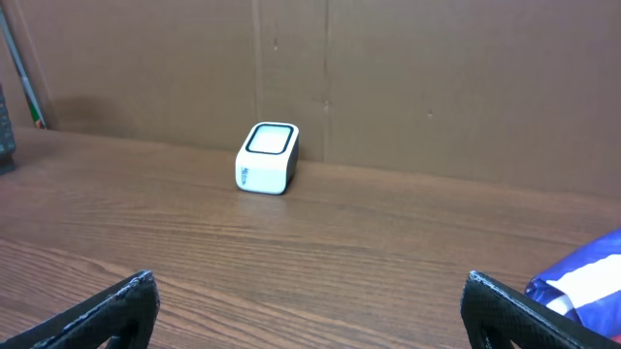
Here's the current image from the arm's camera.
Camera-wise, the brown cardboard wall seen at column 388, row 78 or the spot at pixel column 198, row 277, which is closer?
spot at pixel column 198, row 277
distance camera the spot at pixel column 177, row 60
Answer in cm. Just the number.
68.2
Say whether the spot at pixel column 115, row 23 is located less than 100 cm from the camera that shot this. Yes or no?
yes
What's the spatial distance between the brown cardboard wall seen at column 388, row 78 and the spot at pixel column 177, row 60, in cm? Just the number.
45.2
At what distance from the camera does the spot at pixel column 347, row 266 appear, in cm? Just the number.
37.5
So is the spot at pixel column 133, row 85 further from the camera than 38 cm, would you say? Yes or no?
yes
